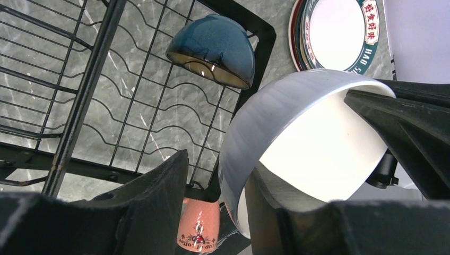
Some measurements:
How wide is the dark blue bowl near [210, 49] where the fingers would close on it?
10.2cm

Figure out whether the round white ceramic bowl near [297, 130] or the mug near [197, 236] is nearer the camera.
the round white ceramic bowl

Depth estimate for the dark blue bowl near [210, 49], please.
25.6cm

